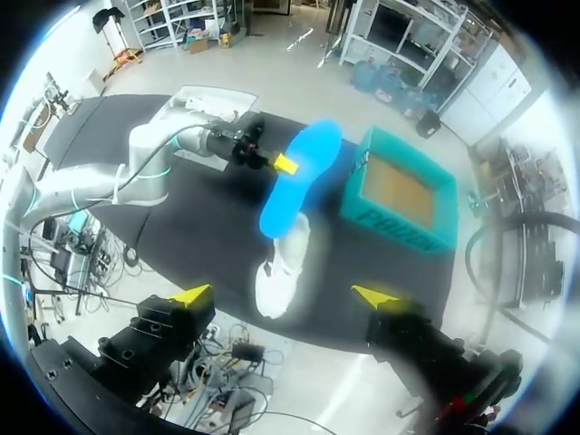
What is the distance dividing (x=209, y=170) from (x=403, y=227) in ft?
2.083

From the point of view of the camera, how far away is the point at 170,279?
0.504 meters

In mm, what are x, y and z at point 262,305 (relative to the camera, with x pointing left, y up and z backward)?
(56, -222, -458)

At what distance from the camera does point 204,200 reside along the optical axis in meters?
0.572

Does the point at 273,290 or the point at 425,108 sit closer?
the point at 273,290

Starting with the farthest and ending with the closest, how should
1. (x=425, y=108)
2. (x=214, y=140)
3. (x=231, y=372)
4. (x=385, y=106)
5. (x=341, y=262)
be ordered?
(x=385, y=106), (x=425, y=108), (x=231, y=372), (x=341, y=262), (x=214, y=140)

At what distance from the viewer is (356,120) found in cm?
170.6

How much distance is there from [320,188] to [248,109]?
36.7cm

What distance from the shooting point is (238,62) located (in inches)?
76.41

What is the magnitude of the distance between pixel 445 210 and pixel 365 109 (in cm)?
177.0

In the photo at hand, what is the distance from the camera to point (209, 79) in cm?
183.6

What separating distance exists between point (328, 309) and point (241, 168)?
52.2cm

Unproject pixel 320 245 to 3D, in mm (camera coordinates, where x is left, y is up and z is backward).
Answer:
(-107, -75, -558)

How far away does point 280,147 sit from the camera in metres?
0.636

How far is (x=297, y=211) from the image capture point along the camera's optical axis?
339 mm

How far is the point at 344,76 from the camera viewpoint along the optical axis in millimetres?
1935

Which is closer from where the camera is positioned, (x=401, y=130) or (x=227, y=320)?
(x=227, y=320)

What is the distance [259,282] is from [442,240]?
0.553m

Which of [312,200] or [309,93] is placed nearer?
[312,200]

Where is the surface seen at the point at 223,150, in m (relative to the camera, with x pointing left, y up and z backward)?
(0.115, 0.130, -0.334)

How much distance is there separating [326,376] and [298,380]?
0.215m

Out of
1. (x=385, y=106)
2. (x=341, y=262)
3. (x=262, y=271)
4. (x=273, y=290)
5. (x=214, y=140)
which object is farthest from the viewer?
(x=385, y=106)

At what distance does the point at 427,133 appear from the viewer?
64.57 inches
